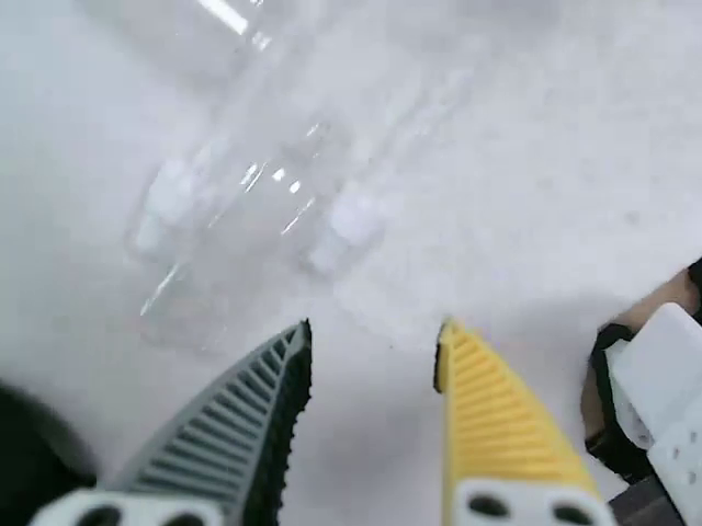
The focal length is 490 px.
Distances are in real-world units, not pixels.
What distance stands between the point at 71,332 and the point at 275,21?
0.19 meters

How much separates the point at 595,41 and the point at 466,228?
90 mm

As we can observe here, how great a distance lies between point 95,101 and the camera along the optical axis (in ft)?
0.71

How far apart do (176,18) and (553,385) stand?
243mm

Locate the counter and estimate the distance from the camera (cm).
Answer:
(527, 164), 21.6 cm

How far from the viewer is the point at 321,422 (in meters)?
0.27

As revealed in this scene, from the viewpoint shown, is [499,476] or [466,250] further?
[466,250]

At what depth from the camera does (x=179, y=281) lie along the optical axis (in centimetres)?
24.5

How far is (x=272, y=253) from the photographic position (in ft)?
0.78

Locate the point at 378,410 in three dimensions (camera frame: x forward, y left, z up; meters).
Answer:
(0.264, -0.014, -0.078)

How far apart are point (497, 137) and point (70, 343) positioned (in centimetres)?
23.7

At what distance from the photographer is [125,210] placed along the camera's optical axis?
0.769 ft

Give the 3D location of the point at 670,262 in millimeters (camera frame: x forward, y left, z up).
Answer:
(227, -145, 1)

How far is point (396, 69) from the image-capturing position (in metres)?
0.21

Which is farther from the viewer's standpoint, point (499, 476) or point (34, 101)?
point (34, 101)

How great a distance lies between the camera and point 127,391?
270mm

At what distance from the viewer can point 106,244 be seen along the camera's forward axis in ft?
0.79

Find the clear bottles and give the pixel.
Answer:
(253, 186)

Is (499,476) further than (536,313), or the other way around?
(536,313)
